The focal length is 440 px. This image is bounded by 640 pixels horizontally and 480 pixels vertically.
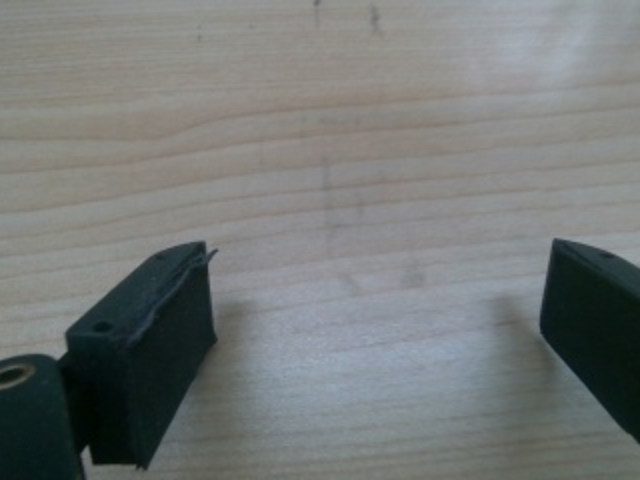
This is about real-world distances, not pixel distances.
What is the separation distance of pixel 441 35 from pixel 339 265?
0.322 feet

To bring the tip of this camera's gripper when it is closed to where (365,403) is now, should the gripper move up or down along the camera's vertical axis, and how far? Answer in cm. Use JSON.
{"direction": "down", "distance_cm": 3.2}

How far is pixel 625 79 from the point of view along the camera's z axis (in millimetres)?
146

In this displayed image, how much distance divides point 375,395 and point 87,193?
0.331 feet

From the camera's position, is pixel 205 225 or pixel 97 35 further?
pixel 97 35

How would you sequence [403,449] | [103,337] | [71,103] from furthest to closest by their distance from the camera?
[71,103] > [403,449] > [103,337]

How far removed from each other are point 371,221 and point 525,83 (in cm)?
7.7

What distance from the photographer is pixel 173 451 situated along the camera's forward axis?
0.101 metres

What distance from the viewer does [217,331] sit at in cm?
11.3

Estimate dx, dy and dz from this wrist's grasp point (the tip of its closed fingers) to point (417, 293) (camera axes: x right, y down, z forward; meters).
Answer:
(0.013, 0.007, 0.003)

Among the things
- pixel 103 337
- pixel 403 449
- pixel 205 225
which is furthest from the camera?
pixel 205 225

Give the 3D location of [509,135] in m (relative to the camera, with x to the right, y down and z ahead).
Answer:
(0.060, -0.034, 0.137)

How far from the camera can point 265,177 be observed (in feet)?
0.434

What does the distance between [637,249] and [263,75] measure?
12.8cm

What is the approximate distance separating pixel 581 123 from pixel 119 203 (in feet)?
0.482

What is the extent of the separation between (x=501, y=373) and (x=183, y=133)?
11.6cm

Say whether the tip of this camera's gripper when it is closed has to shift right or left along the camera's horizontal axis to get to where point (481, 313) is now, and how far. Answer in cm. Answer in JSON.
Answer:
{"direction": "right", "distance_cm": 3.0}

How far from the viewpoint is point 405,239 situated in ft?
0.402

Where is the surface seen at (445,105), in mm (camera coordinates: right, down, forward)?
(42, -45, 143)

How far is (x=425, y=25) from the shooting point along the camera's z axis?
160 mm

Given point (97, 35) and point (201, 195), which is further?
point (97, 35)

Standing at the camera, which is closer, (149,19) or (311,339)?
(311,339)

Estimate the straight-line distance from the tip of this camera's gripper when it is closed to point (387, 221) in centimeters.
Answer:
1.9

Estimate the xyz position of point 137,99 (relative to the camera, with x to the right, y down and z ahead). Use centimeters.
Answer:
(-6.1, -4.7, 14.6)

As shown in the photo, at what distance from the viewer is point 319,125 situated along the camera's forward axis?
14.0cm

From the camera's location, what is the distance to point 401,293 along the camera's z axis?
11.6cm

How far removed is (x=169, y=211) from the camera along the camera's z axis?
128 millimetres
